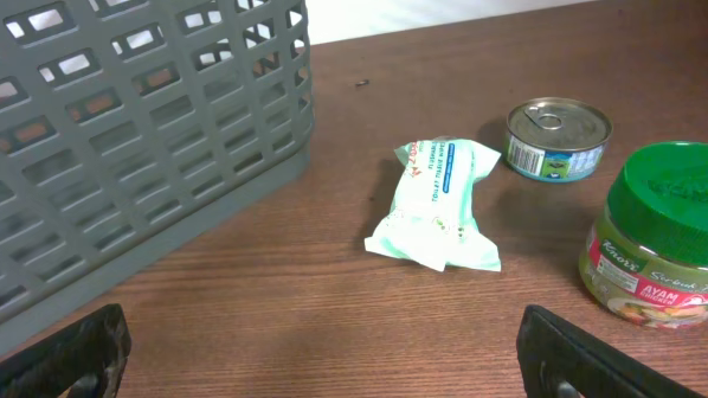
If a wiper moved leftward across the whole photo, which would it pass later, the green-lidded jar or the pale green packet at pixel x=438, y=203?
Answer: the pale green packet
If the photo were rotated a quarter turn counterclockwise, would the green-lidded jar end up nearer the top or bottom?
Answer: top
